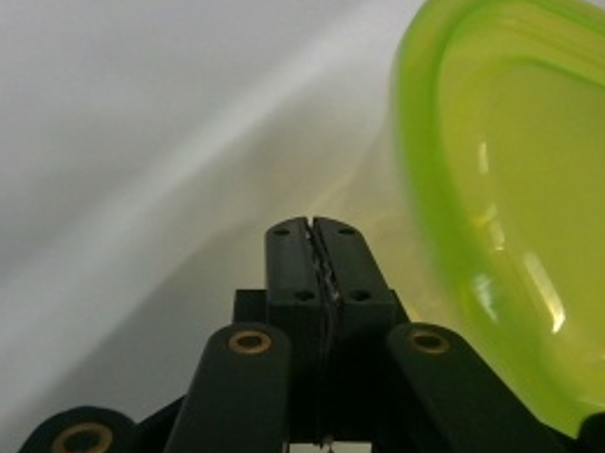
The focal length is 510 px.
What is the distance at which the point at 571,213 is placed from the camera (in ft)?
0.608

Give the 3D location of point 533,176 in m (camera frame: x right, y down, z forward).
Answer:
(0.080, -0.017, 0.185)

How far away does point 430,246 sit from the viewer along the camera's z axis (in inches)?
5.93

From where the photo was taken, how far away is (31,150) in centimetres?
12.6

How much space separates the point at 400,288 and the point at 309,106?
0.218 feet

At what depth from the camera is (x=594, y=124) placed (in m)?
0.210

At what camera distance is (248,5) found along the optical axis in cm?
17.7

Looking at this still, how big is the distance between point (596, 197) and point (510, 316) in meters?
0.075

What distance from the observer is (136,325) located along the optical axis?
0.117m

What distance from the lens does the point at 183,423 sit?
5.5cm

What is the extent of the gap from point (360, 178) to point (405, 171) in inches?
0.61

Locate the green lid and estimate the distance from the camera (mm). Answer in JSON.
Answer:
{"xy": [585, 220], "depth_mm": 187}

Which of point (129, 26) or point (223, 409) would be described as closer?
point (223, 409)

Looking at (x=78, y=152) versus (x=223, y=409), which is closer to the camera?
(x=223, y=409)

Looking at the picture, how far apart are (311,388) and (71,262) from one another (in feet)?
0.229

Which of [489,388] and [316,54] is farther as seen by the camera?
[316,54]

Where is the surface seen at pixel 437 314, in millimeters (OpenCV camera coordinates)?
(36, 24, 140)

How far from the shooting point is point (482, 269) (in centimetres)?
15.4
